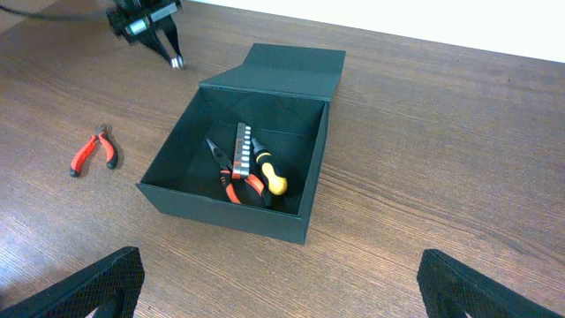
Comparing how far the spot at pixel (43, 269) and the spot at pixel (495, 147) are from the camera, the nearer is the spot at pixel (43, 269).
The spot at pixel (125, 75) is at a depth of 0.60 m.
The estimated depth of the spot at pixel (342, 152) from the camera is 0.44 m.
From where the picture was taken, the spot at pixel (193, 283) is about 0.34 m away.
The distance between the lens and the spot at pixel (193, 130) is 0.44 m.
